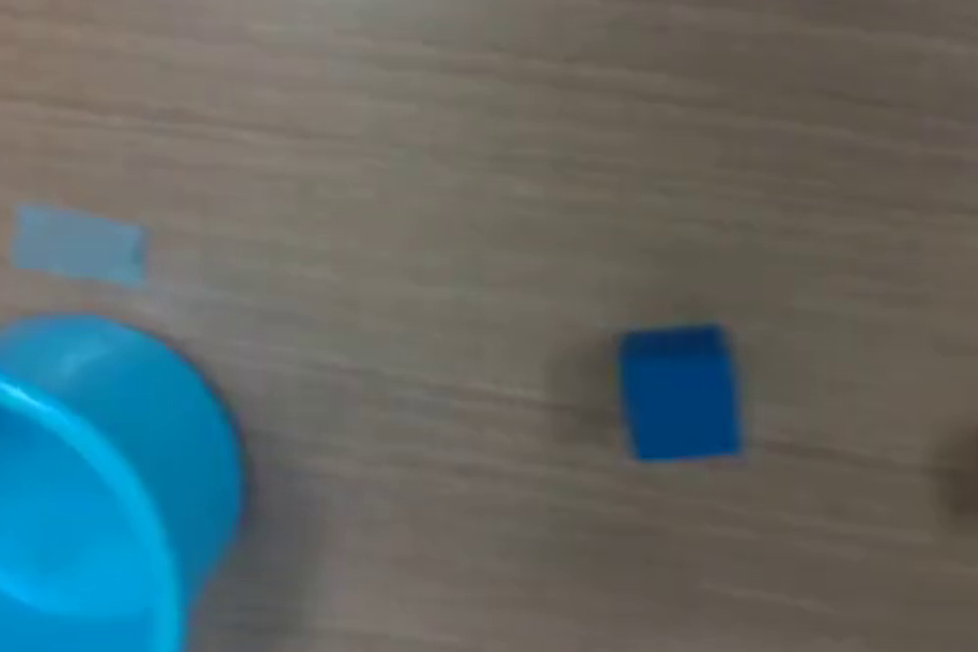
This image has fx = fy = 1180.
**Along the horizontal axis of the image, is the blue cube near x=681, y=392 left or right of the light blue cup?**
right

**From what you can see, is the blue cube near x=681, y=392 too wide to fit between fingers opened to 5.3 centimeters?**
no

**Tell me if the light blue cup is up or down from the blue cube near x=681, y=392 in this photo.**
down

